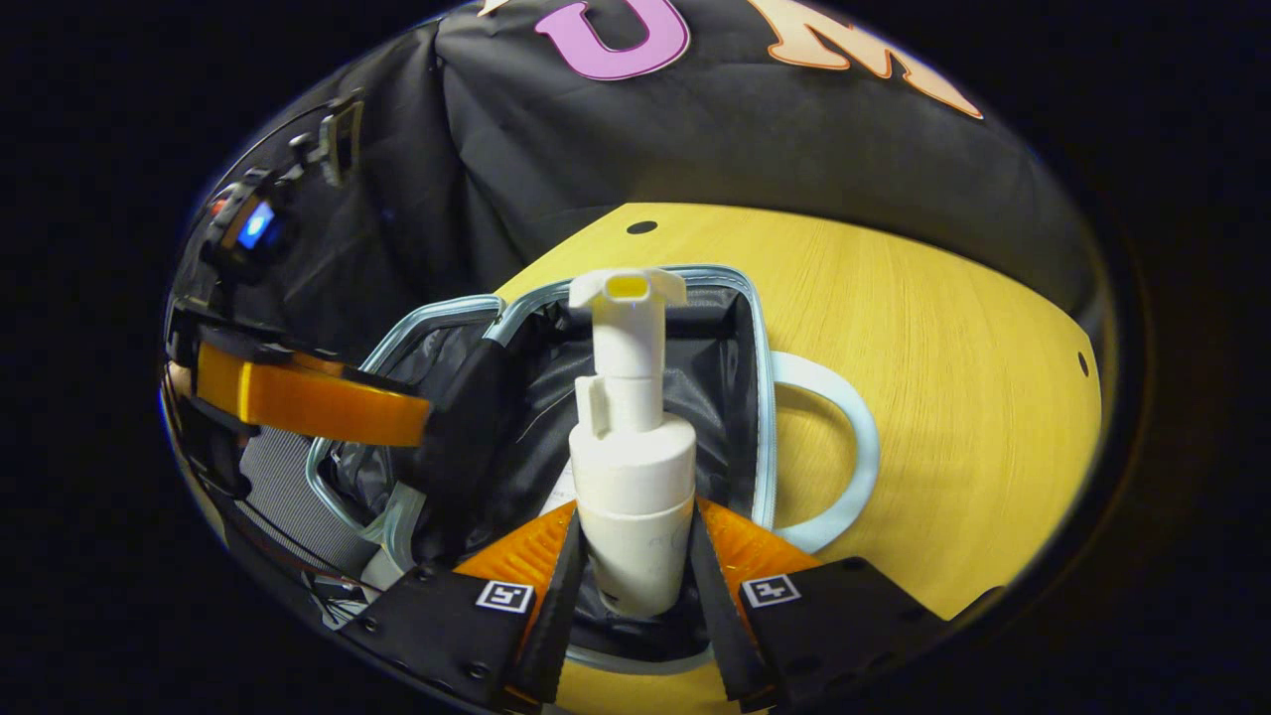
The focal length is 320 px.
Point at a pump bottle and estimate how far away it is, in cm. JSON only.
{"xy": [633, 468], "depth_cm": 8.8}
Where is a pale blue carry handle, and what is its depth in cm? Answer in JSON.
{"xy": [843, 447], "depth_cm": 21.7}
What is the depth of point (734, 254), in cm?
43.3
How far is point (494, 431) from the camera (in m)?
0.26
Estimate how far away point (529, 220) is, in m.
0.88
